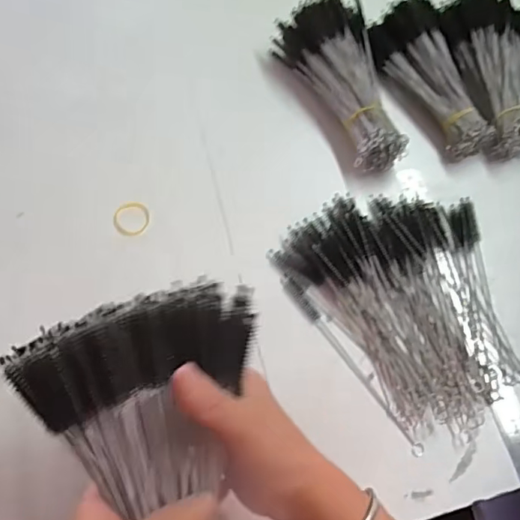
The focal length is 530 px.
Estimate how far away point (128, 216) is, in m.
0.525
